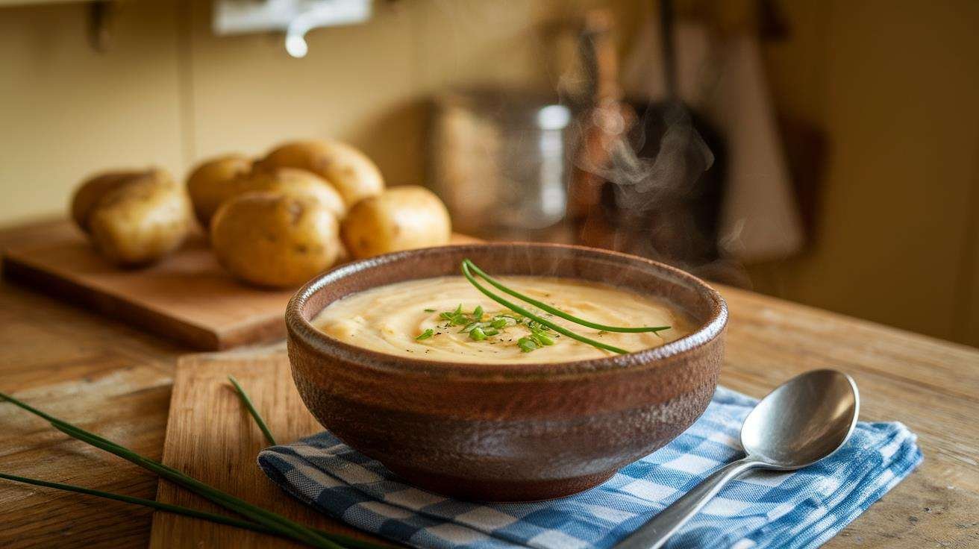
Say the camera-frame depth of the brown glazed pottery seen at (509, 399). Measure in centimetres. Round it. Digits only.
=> 49
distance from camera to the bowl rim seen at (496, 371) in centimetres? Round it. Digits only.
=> 49
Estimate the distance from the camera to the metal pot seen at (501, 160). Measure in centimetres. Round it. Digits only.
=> 131
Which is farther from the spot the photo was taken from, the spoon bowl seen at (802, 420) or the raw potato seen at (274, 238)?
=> raw potato
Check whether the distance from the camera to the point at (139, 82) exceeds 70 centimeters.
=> yes
